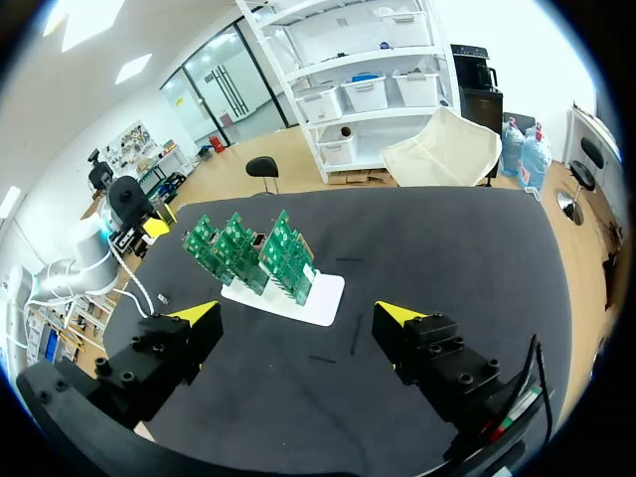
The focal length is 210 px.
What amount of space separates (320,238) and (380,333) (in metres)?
0.291

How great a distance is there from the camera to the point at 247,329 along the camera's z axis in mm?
305

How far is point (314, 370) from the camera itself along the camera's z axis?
0.227m

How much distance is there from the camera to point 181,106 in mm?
3431

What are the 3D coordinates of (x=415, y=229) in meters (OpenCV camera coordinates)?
(0.185, -0.004, 0.315)

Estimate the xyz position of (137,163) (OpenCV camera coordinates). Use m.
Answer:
(-3.267, -1.338, 2.973)

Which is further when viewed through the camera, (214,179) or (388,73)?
(214,179)

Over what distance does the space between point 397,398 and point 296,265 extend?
20.8cm

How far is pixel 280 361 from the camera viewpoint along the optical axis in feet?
0.825

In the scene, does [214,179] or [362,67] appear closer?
[362,67]

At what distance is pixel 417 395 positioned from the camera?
0.514 ft

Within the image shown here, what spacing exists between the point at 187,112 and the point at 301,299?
498.3 centimetres

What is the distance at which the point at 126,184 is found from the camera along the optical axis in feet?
0.849

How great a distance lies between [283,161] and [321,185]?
0.871 m

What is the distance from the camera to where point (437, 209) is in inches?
12.64

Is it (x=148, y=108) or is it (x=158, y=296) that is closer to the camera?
(x=158, y=296)

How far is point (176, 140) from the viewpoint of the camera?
3738 millimetres
